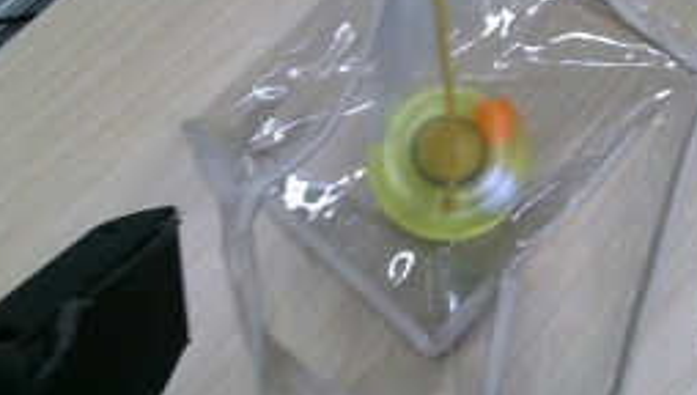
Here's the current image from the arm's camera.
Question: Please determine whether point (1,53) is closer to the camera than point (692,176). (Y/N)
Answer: N

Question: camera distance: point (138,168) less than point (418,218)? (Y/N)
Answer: N

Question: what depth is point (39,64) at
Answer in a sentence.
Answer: The distance between the lens and point (39,64) is 40.4 cm.

